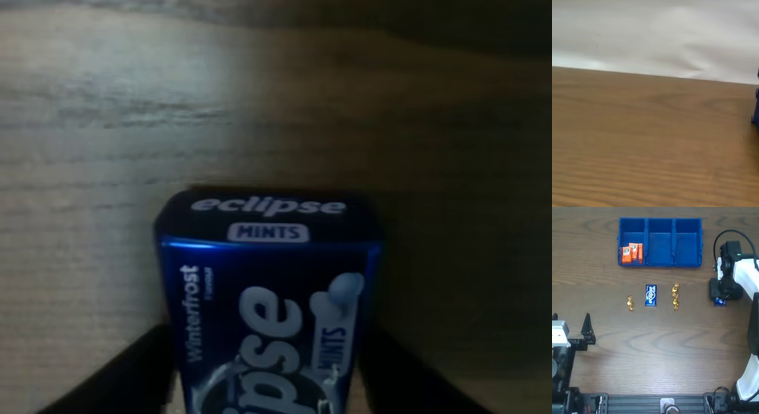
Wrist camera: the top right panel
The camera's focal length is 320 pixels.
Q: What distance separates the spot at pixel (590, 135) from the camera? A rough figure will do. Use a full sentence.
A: The spot at pixel (590, 135) lies at roughly 441 mm from the camera.
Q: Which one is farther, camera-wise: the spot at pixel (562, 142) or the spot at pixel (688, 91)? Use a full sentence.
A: When the spot at pixel (562, 142) and the spot at pixel (688, 91) are compared by camera distance, the farther is the spot at pixel (688, 91).
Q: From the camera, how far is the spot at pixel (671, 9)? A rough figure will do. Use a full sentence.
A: The spot at pixel (671, 9) appears at a camera distance of 567 mm.
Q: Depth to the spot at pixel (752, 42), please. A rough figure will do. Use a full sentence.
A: Looking through the camera, the spot at pixel (752, 42) is about 571 mm away.
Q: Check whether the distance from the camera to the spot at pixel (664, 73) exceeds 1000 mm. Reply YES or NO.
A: NO
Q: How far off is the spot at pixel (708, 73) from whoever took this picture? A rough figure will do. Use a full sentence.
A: The range from the camera to the spot at pixel (708, 73) is 612 mm.
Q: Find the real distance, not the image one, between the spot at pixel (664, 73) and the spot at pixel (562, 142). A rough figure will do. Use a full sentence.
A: In the real scene, the spot at pixel (664, 73) and the spot at pixel (562, 142) are separated by 265 mm, point to point.
